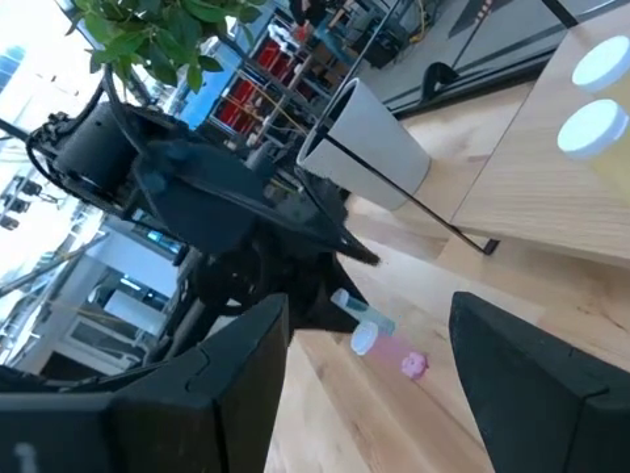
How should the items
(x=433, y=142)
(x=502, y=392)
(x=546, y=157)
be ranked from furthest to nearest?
1. (x=433, y=142)
2. (x=546, y=157)
3. (x=502, y=392)

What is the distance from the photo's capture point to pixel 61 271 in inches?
157.23

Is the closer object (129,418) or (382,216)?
(129,418)

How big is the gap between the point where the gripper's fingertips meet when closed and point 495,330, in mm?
34

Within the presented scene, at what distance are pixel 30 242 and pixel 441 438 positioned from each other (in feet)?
14.639

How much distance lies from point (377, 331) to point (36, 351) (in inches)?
178.14

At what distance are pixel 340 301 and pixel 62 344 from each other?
4456mm

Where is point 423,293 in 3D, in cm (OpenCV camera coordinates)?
(10.6, 5.6, 41.2)

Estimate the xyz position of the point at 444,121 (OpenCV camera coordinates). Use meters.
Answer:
(0.186, -0.165, 0.605)

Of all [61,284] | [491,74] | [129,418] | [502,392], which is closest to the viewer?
[129,418]

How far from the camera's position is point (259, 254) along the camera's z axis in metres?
0.334

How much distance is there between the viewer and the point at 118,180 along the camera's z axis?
316 millimetres

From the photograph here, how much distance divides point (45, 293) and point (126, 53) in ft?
13.751

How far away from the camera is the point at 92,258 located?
13.468 feet

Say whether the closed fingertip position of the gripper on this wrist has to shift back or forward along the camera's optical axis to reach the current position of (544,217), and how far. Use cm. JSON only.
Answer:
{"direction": "forward", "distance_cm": 14.7}

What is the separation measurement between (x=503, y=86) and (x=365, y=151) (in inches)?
7.13

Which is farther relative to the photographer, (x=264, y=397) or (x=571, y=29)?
(x=571, y=29)

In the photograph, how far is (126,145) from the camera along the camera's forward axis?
1.033ft

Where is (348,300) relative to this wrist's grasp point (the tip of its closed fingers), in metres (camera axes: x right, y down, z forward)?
(0.015, 0.037, 0.267)

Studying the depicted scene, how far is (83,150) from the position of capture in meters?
0.310

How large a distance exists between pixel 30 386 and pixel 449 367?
0.761m

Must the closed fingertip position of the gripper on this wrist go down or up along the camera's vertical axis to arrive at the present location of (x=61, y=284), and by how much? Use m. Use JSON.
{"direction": "down", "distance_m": 0.423}

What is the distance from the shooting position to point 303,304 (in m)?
0.356

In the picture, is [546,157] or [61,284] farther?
[61,284]

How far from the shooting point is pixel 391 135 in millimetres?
540

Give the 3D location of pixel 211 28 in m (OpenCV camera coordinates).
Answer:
(-0.110, -0.223, 0.462)

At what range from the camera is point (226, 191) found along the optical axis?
0.272 metres
